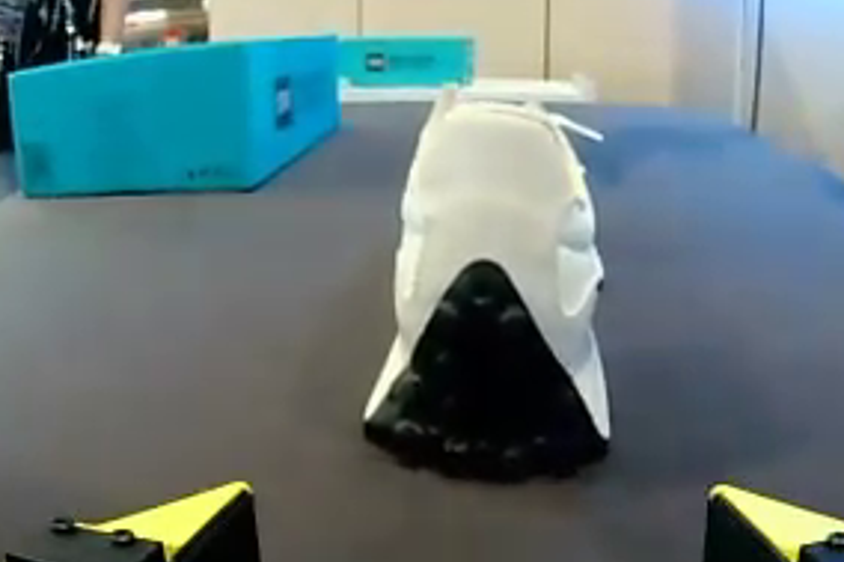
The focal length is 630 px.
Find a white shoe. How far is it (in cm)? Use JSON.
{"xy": [494, 391], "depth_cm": 19.9}
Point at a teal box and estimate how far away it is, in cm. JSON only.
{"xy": [367, 57], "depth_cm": 188.0}
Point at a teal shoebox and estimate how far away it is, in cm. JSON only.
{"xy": [182, 117], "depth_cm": 53.6}
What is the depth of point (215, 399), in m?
0.250
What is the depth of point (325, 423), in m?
0.240
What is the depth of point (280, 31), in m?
2.550
